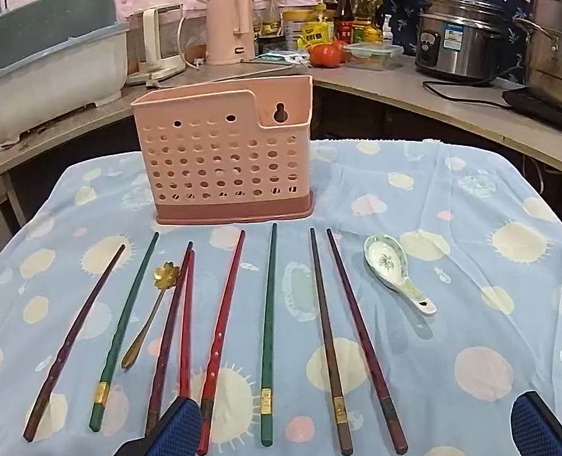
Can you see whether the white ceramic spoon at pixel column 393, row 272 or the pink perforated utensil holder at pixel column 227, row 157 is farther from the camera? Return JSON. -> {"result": "pink perforated utensil holder"}
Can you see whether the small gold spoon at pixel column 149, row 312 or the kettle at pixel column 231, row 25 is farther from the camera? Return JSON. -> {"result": "kettle"}
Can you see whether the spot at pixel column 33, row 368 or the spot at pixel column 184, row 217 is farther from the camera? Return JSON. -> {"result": "spot at pixel column 184, row 217"}
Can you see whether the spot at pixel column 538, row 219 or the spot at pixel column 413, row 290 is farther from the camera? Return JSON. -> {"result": "spot at pixel column 538, row 219"}
